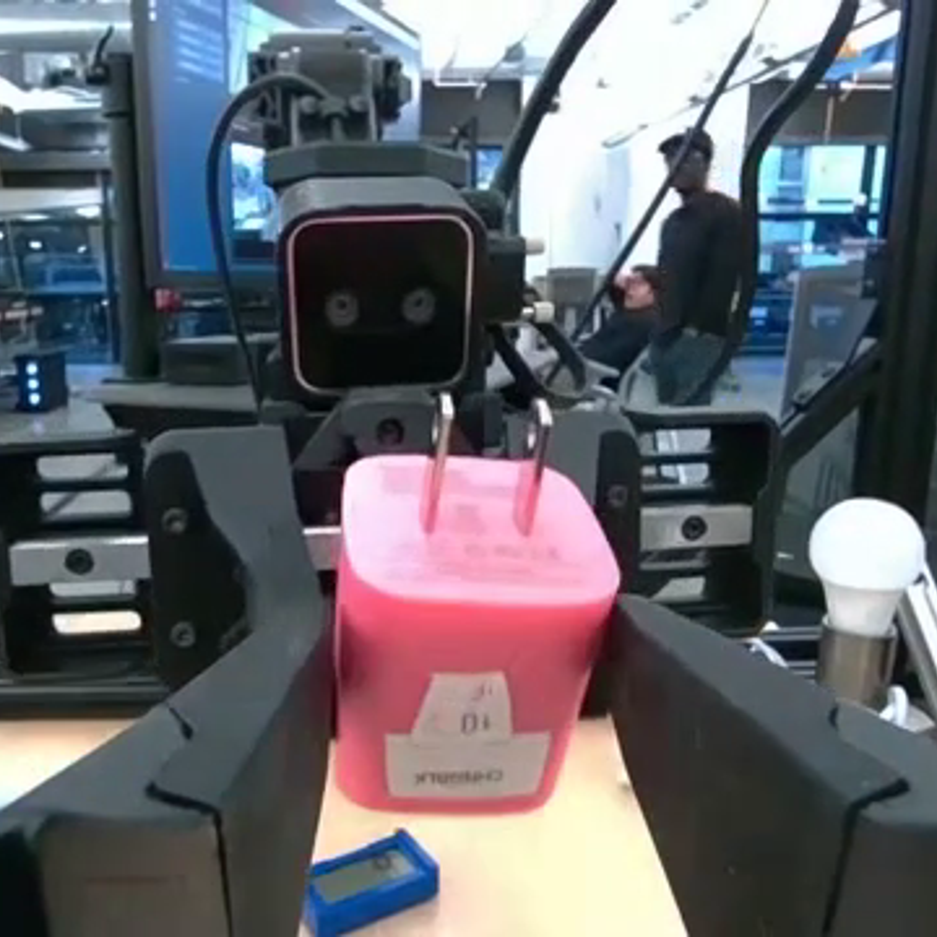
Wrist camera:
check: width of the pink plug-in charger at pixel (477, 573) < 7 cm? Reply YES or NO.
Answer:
YES
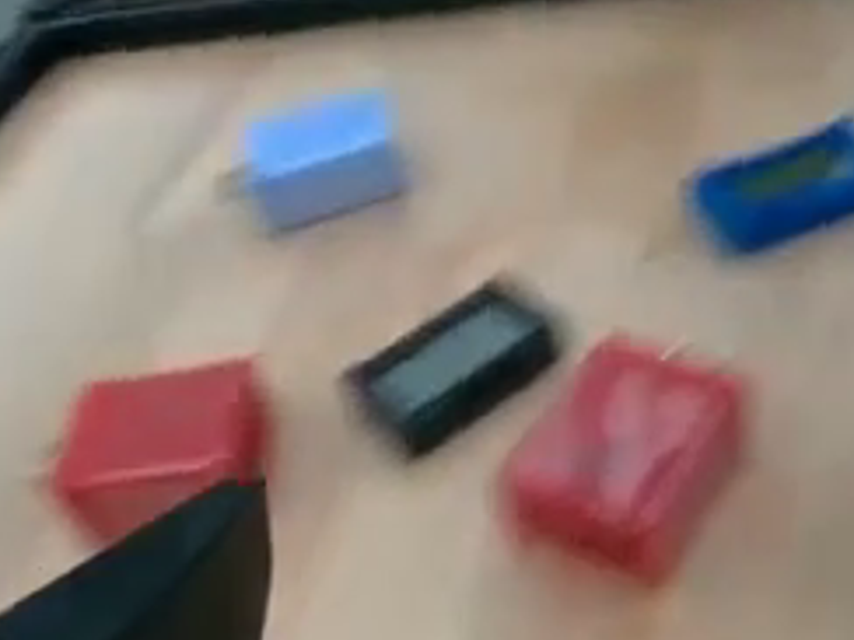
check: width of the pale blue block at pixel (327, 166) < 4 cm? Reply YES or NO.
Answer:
NO
